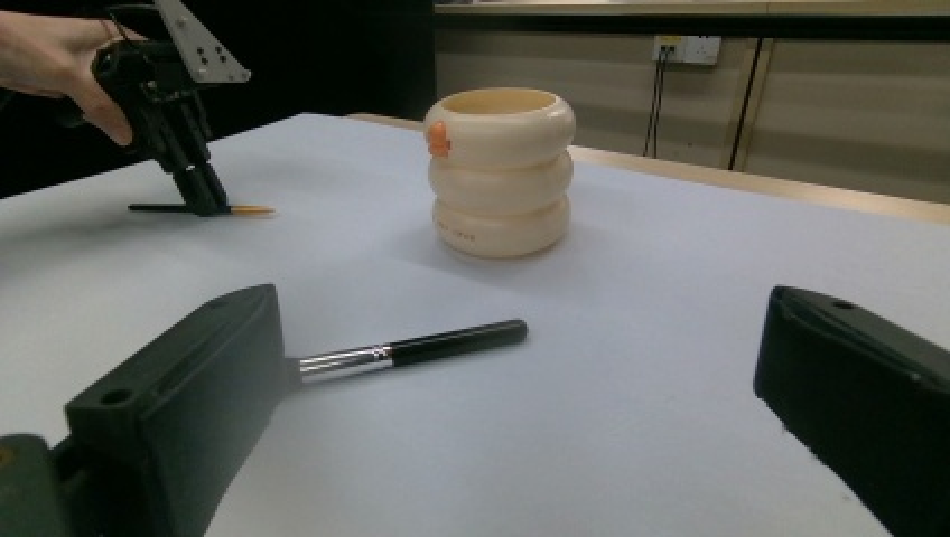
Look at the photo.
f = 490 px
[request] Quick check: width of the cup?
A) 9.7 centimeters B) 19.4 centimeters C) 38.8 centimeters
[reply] A
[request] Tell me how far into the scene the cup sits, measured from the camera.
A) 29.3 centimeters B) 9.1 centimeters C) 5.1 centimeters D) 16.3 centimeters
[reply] A
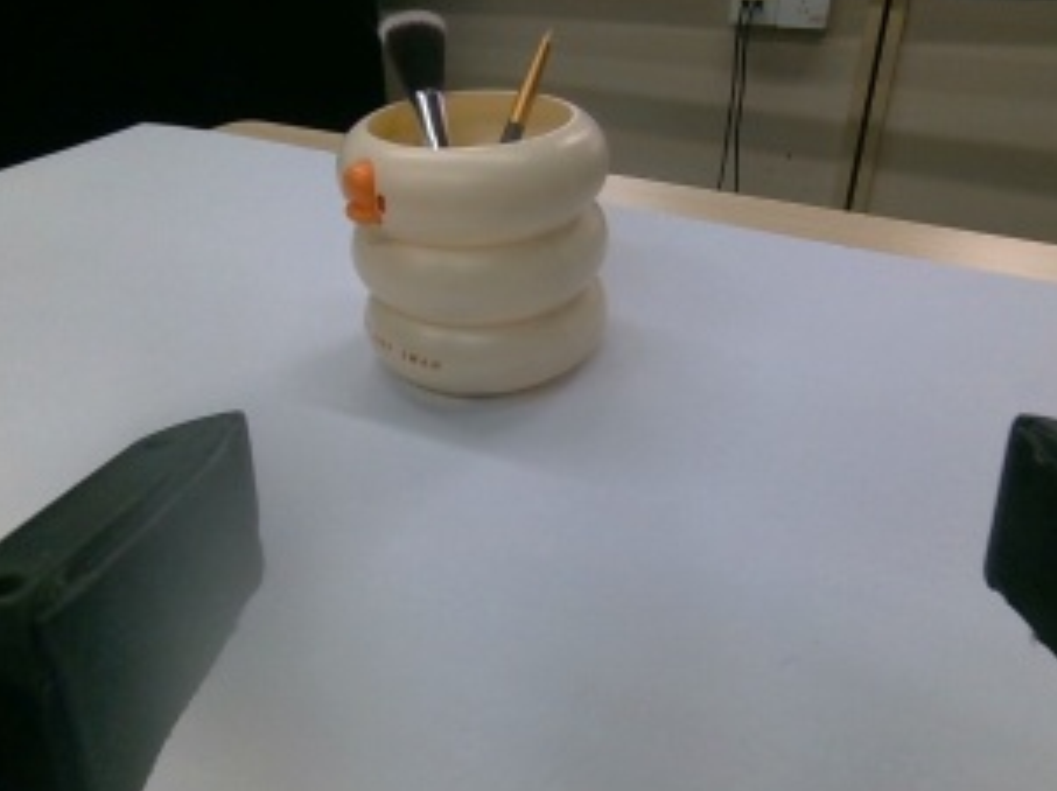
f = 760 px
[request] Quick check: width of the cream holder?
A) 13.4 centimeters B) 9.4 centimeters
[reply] B
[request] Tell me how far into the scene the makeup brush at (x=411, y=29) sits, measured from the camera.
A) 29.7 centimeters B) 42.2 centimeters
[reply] A
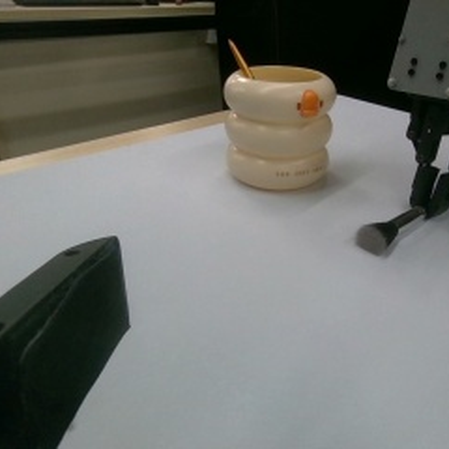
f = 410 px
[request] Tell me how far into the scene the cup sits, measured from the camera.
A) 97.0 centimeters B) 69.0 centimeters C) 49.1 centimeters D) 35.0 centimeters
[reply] D
